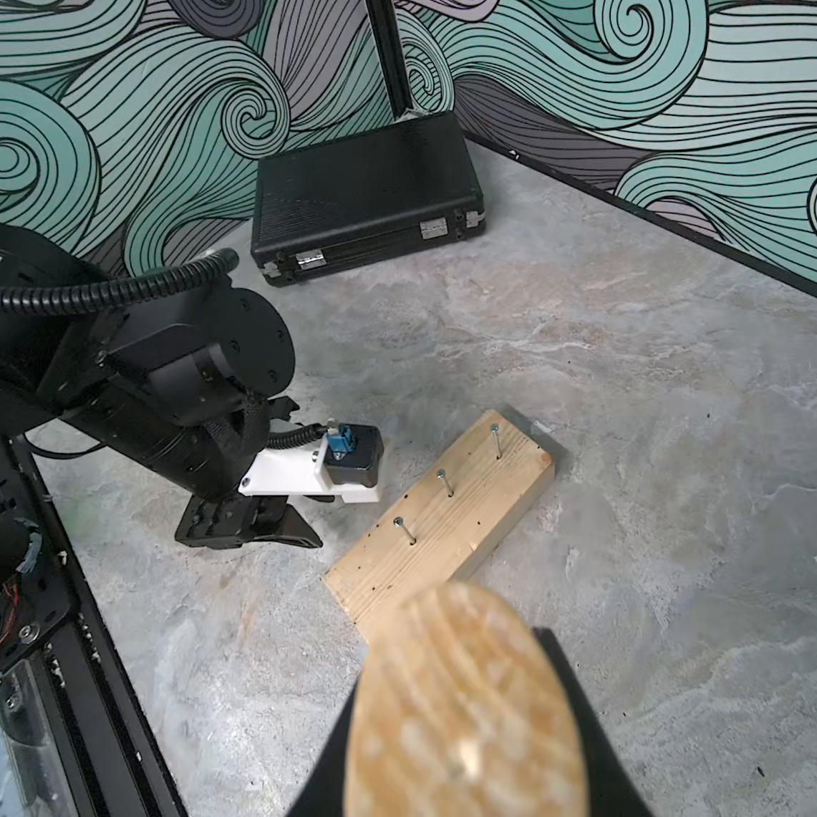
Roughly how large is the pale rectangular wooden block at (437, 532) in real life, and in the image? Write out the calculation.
True size ≈ 20.3 cm
Edge pixels: (351, 618), (531, 440)
Apparent size = √((531 - 351)² + (618 - 440)²) = 253 px
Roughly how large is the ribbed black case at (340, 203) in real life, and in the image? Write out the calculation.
True size ≈ 29.6 cm
Edge pixels: (253, 226), (473, 169)
Apparent size = √((473 - 253)² + (226 - 169)²) = 227 px
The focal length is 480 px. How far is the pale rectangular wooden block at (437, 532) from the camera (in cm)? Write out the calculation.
Distance from the camera = focal length × true size / apparent size = 480 × 20.3 / 253 = 38.5 cm
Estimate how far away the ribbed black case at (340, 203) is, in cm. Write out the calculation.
Distance from the camera = focal length × true size / apparent size = 480 × 29.6 / 227 = 62.6 cm
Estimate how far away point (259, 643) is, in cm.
41.0
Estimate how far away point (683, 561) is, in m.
0.41
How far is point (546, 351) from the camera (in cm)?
53.7
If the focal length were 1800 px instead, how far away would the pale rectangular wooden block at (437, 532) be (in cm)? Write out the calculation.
Distance from the camera = focal length × true size / apparent size = 1800 × 20.3 / 253 = 144.4 cm
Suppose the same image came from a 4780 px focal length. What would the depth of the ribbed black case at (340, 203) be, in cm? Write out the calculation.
Distance from the camera = focal length × true size / apparent size = 4780 × 29.6 / 227 = 623.3 cm
